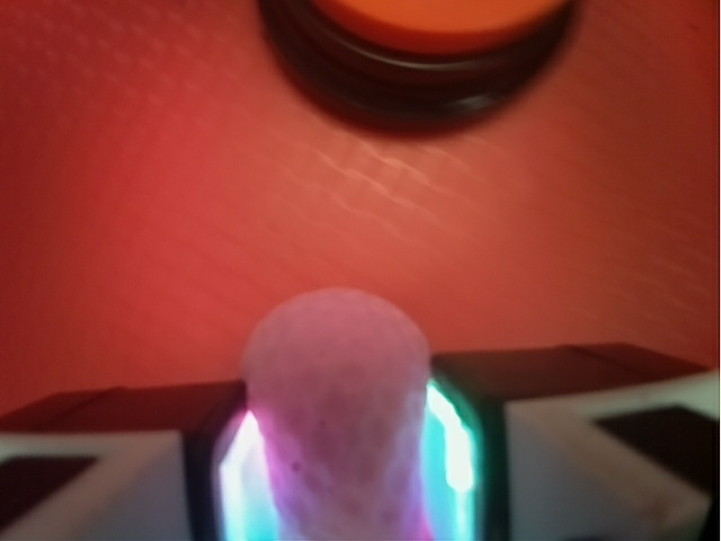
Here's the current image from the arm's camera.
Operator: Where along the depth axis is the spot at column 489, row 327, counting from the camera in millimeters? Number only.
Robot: 108
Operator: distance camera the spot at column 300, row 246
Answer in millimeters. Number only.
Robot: 108
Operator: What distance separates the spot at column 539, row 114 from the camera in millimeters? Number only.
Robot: 105
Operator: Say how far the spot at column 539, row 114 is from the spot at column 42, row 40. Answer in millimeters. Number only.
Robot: 158
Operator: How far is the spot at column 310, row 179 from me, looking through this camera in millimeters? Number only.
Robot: 107
